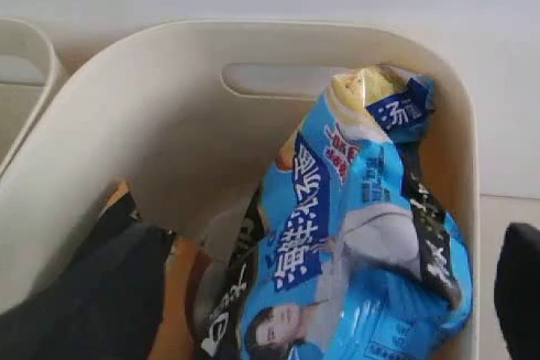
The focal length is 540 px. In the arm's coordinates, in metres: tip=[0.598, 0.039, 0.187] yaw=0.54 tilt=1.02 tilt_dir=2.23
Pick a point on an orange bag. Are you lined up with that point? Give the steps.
Orange bag: pixel (180, 316)
Spot straight below the gripper: (357, 319)
Gap right in the picture ≈ -0.084 m
Gap up in the picture ≈ 0.026 m
Picture right, in the arm's axes = (cos(yaw), sin(yaw)) = (cos(0.54), sin(0.54)) = (0.858, 0.514)
Picture up, in the arm's axes = (-sin(yaw), cos(yaw)) = (-0.514, 0.858)
Move = gap right × picture right + gap up × picture up = -0.084 × (0.858, 0.514) + 0.026 × (-0.514, 0.858) = (-0.085, -0.021) m
New position = tip + move = (0.598, 0.039) + (-0.085, -0.021) = (0.513, 0.018) m
Distance to move = √((-0.085)² + (-0.021)²) = 0.088 m
Lined up (within 0.02 m)? 0.088 ≥ 0.02, so no
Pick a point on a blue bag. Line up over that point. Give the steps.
Blue bag: pixel (348, 293)
Spot straight below the gripper: (357, 319)
Gap right in the picture ≈ -0.003 m
Gap up in the picture ≈ 0.007 m
Picture right, in the arm's axes = (cos(yaw), sin(yaw)) = (cos(0.54), sin(0.54)) = (0.858, 0.514)
Picture up, in the arm's axes = (-sin(yaw), cos(yaw)) = (-0.514, 0.858)
Move = gap right × picture right + gap up × picture up = -0.003 × (0.858, 0.514) + 0.007 × (-0.514, 0.858) = (-0.006, 0.004) m
New position = tip + move = (0.598, 0.039) + (-0.006, 0.004) = (0.592, 0.043) m
Distance to move = √((-0.006)² + 0.004²) = 0.007 m
Lined up already (within 0.02 m)? 0.007 < 0.02, so yes
